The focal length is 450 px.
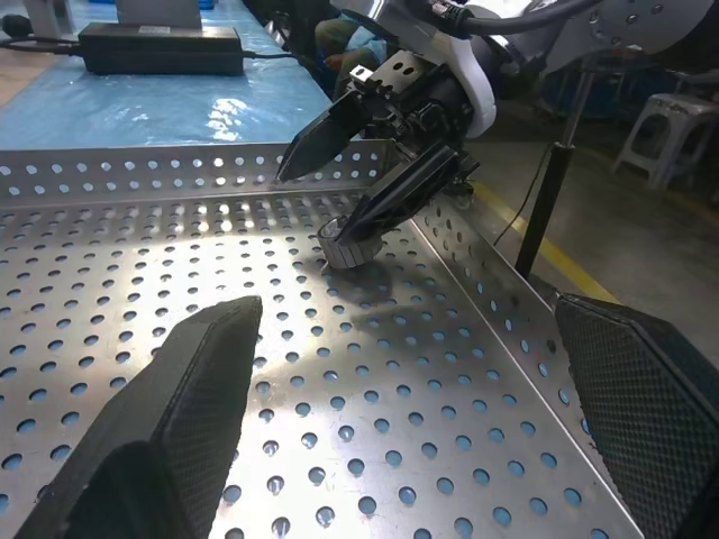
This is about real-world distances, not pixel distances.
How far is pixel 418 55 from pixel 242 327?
20.1 cm

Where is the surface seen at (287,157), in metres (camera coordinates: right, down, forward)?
(-0.048, -0.078, 0.291)

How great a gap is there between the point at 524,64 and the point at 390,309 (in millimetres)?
157

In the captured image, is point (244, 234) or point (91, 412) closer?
point (91, 412)

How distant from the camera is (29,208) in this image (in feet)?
0.98

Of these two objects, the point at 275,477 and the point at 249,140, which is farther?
the point at 249,140

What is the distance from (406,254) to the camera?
10.98 inches

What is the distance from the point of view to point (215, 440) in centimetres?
7.4

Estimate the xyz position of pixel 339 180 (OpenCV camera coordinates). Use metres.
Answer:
(-0.015, -0.074, 0.343)

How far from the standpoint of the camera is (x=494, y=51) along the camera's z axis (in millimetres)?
240

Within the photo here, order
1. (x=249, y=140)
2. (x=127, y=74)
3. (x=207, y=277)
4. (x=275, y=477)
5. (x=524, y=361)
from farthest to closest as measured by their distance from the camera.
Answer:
(x=127, y=74) > (x=249, y=140) > (x=207, y=277) > (x=524, y=361) > (x=275, y=477)

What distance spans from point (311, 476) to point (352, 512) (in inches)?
0.79

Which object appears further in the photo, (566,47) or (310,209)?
(310,209)

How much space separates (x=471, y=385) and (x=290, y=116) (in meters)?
0.39

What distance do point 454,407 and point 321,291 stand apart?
0.10 m

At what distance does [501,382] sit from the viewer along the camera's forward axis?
200mm

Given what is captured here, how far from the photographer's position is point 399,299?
0.800 ft

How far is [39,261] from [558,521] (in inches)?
11.40

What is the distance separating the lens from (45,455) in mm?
159

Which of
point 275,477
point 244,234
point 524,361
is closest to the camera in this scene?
point 275,477

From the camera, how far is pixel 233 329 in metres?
0.09

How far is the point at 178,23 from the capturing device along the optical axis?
26.08 inches

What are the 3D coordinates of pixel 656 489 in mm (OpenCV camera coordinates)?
(47, 34, 68)
